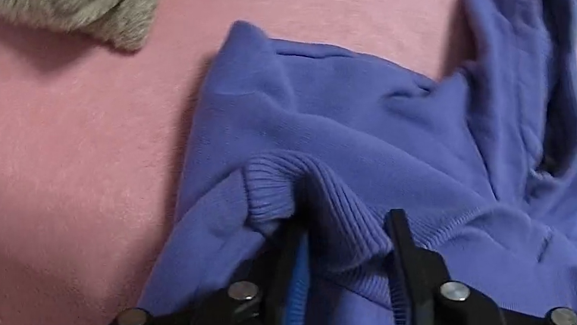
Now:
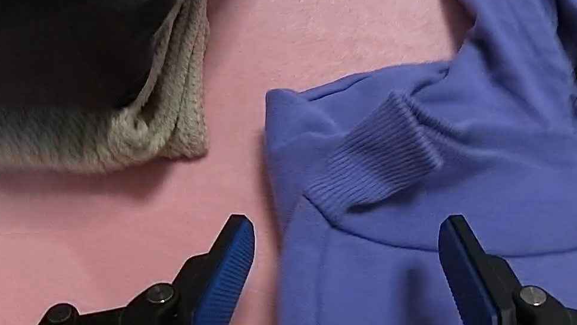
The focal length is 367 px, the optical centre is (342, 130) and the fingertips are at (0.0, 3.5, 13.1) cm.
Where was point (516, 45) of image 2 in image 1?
[505, 102]
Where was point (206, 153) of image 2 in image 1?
[137, 52]
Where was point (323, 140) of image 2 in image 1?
[274, 111]
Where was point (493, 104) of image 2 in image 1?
[458, 150]
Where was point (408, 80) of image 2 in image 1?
[388, 81]
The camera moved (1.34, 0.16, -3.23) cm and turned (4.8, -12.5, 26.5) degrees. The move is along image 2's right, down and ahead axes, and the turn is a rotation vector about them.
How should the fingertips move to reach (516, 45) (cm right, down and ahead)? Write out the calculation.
Same point in image 1: (505, 102)
Lens distortion: too large to triangulate
Depth ≈ 23.8 cm
Right of the camera ≈ 12.5 cm
Down from the camera ≈ -6.1 cm
Offset = (right, down, depth) − fingertips = (12.5, -6.1, 23.8) − (0.0, 3.5, 13.1) = (12.5, -9.6, 10.7) cm
Between the fingers? no
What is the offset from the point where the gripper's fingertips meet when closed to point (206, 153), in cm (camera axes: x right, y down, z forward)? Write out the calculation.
Same point in image 1: (137, 52)
Lens distortion: too large to triangulate
Depth ≈ 17.7 cm
Right of the camera ≈ -6.9 cm
Down from the camera ≈ 1.2 cm
Offset = (right, down, depth) − fingertips = (-6.9, 1.2, 17.7) − (0.0, 3.5, 13.1) = (-6.9, -2.3, 4.6) cm
Between the fingers? no
